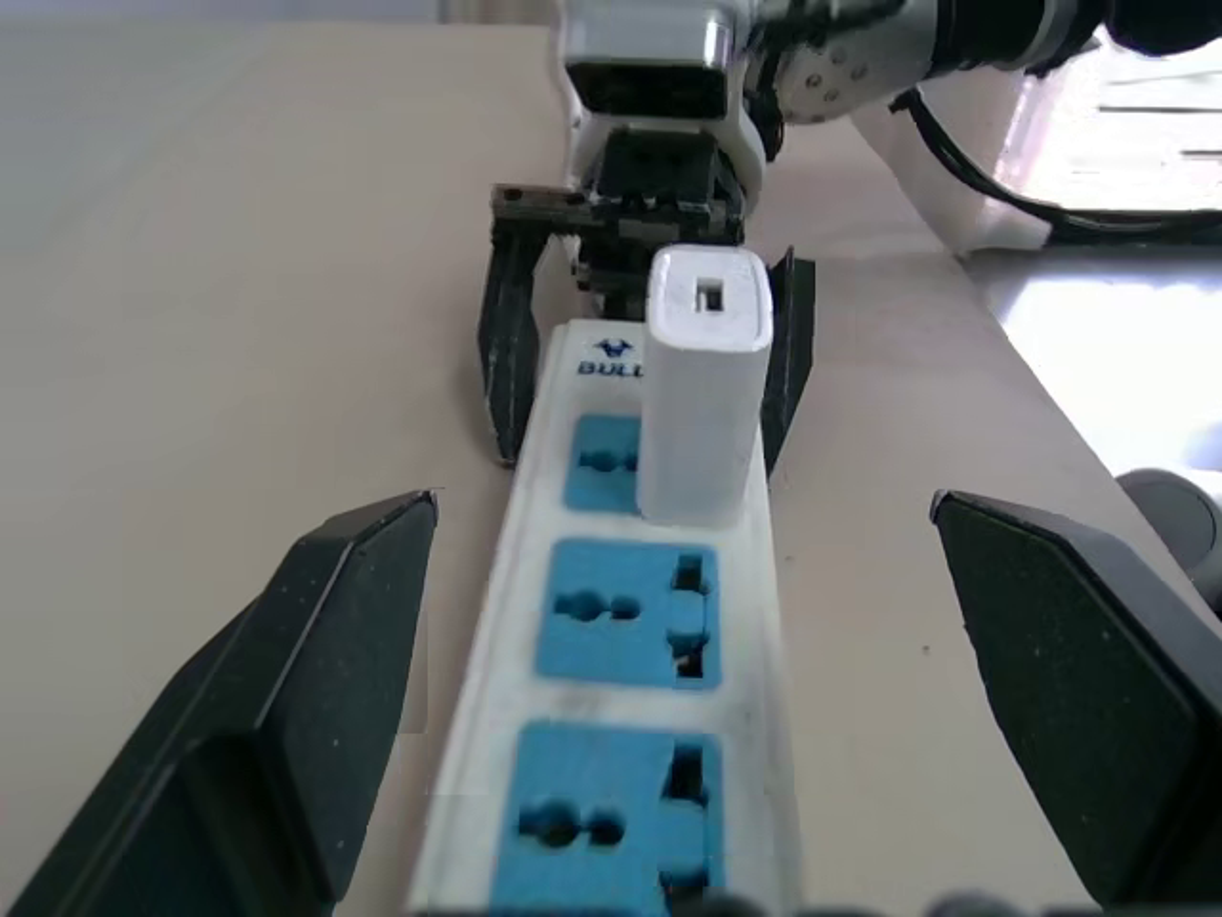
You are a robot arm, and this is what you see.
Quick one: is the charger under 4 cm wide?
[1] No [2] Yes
2
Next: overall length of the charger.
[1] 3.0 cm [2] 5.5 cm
2
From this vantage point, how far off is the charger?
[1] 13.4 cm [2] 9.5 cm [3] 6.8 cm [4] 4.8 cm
1
